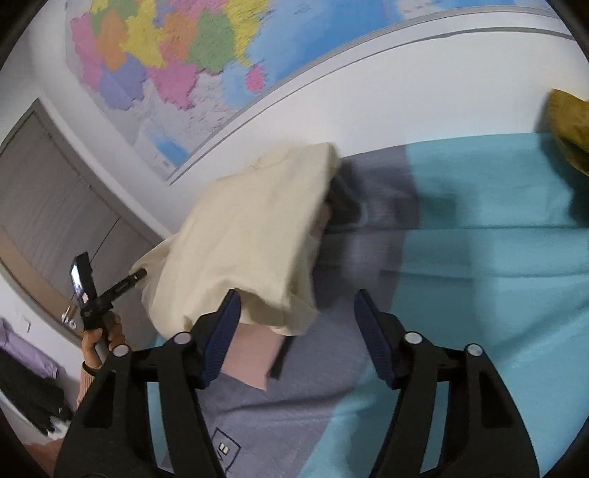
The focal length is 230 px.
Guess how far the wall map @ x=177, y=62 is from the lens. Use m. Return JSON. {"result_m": 0.210}
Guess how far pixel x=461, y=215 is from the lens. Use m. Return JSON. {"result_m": 0.152}
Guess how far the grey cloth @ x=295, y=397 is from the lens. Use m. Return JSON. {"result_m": 0.141}
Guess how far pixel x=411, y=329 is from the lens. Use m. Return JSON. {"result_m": 0.127}
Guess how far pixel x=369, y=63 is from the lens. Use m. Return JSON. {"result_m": 0.147}
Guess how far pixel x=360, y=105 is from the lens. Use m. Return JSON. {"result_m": 0.189}
